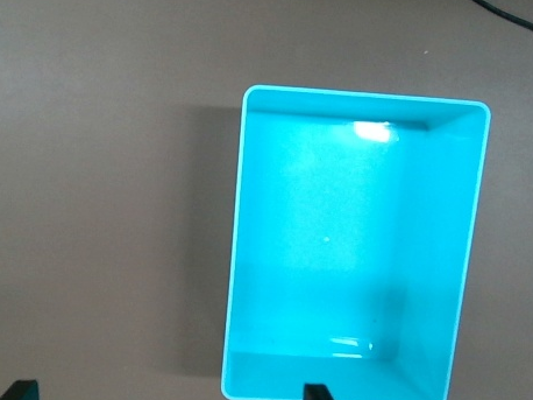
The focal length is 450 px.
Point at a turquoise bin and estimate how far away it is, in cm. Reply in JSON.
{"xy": [359, 183], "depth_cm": 52.7}
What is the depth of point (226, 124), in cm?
51.4
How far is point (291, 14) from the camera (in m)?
0.49
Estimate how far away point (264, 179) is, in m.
0.53
